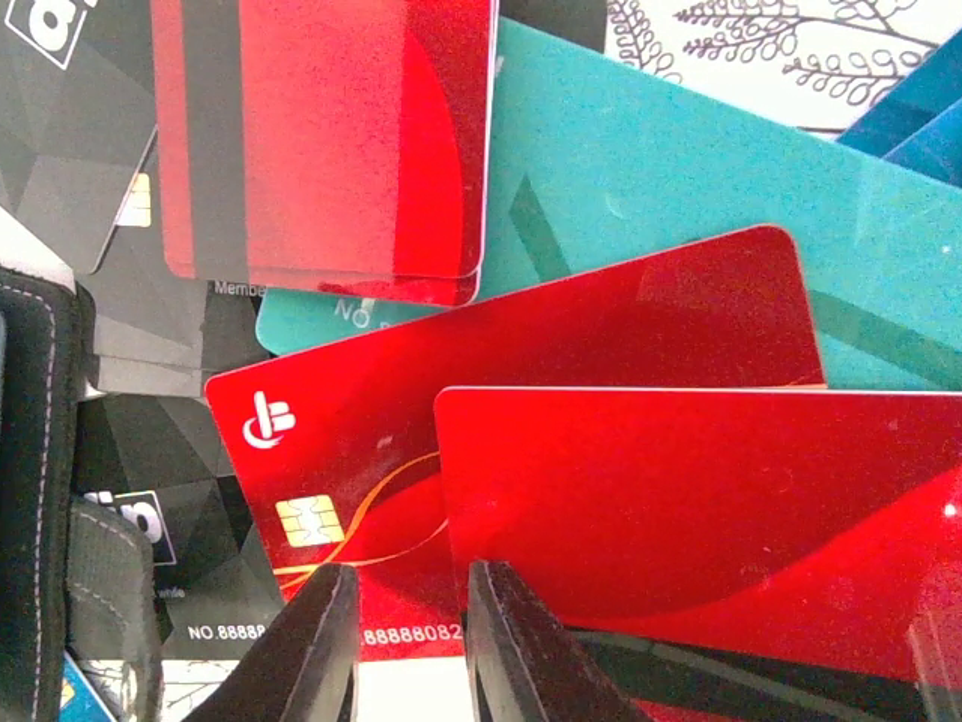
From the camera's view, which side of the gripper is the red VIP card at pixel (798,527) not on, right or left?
left
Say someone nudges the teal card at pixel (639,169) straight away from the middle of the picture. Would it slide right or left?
right
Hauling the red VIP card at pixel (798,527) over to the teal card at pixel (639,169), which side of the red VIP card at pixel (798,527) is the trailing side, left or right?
right
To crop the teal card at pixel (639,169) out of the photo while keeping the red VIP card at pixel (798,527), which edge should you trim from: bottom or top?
top
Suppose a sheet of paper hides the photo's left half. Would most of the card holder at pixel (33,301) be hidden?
yes
